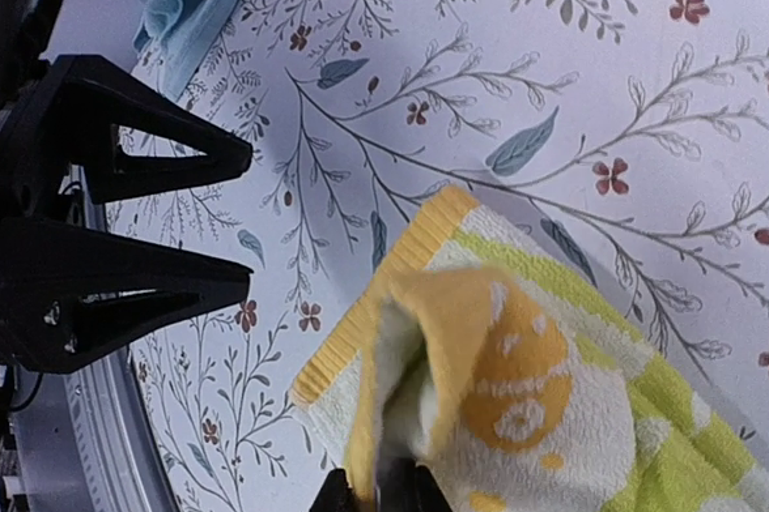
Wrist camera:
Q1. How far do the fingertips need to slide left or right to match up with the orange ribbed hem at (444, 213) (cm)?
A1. 2.3 right

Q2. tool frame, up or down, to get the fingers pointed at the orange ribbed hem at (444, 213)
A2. up

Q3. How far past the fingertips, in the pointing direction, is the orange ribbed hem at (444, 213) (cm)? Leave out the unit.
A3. 7.9

